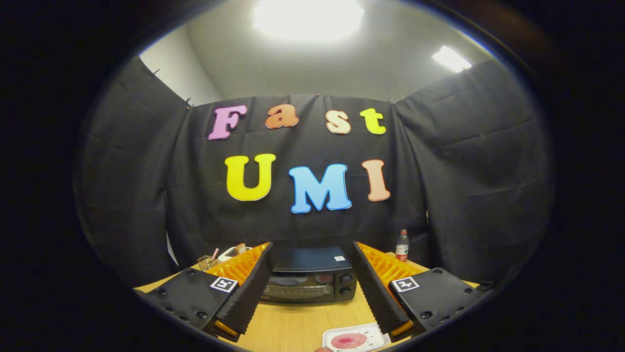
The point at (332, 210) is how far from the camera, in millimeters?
886 millimeters.
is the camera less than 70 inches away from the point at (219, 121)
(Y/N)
Y.
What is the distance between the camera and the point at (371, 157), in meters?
1.012 meters.
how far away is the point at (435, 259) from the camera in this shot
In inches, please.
24.8 inches.
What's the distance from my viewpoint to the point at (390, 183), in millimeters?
990 millimeters.
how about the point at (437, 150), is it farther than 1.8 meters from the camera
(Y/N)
N.
